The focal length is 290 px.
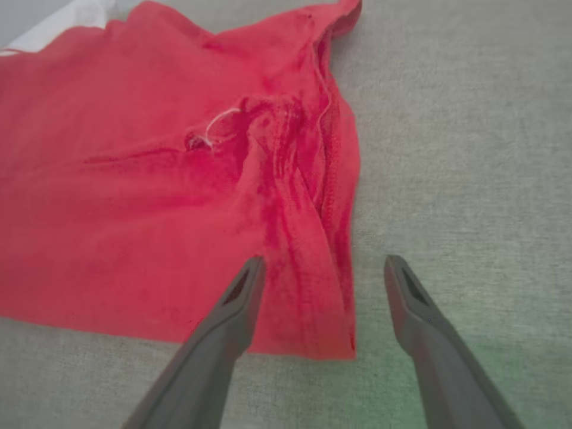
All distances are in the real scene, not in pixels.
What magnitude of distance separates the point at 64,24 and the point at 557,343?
44.1 centimetres

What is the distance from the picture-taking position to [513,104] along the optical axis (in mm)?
144

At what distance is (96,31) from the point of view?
25.3 cm

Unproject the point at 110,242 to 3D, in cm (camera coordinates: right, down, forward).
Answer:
(-9.6, 1.6, 17.2)

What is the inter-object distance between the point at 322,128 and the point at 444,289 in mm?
99

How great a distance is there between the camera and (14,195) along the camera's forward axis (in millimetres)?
207

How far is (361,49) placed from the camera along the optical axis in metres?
0.191

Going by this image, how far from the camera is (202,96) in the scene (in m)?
0.193

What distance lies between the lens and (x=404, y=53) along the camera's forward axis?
7.05 inches

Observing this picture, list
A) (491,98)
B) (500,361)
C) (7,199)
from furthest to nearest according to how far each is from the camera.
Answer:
(7,199), (491,98), (500,361)

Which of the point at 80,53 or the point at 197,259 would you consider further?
the point at 80,53

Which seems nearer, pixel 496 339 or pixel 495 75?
pixel 496 339

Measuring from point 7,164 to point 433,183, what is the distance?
0.284 metres

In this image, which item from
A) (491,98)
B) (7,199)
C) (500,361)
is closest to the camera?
(500,361)

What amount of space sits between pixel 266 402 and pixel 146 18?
0.257 metres

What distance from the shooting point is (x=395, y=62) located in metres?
0.178

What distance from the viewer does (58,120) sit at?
0.736 feet

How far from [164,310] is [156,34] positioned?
0.614 ft

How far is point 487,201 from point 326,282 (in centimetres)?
8.6

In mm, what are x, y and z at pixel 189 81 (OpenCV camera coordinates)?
(-63, -87, 199)

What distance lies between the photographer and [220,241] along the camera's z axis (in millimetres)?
151

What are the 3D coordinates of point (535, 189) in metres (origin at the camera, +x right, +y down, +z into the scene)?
(0.119, -0.012, 0.126)
